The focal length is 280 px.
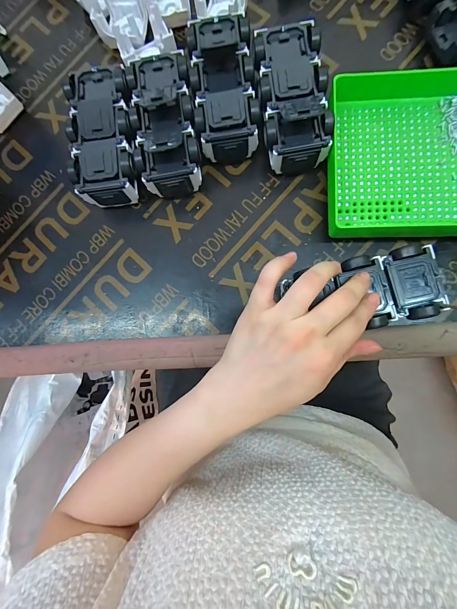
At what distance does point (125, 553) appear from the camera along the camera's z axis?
0.234 metres

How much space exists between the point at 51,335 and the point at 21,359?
0.116 feet

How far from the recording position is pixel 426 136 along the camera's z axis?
0.274 m

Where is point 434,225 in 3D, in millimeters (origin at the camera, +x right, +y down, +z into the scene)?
(197, -76, 268)

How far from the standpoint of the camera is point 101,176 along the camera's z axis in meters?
0.268

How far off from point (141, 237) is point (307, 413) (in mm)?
294

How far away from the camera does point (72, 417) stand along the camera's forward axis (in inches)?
28.69

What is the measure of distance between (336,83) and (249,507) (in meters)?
0.376

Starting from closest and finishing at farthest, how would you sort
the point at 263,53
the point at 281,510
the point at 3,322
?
the point at 281,510 → the point at 263,53 → the point at 3,322

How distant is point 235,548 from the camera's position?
7.57 inches

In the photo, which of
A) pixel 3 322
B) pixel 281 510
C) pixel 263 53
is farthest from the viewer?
pixel 3 322

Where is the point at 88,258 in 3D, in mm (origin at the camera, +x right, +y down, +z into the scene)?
(-153, -50, 306)

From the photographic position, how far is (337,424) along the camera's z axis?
354 millimetres

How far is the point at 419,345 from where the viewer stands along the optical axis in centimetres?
26.3

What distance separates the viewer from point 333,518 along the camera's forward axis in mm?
206

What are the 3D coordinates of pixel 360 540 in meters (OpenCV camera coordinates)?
(0.090, 0.161, 0.191)

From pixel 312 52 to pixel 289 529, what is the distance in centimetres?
40.5

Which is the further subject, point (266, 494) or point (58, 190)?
point (58, 190)

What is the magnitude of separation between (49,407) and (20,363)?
10.07 inches

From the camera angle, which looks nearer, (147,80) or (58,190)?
(147,80)

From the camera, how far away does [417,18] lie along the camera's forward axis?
0.961 ft

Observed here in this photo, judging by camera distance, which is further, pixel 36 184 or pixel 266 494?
pixel 36 184

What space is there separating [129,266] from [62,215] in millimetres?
99
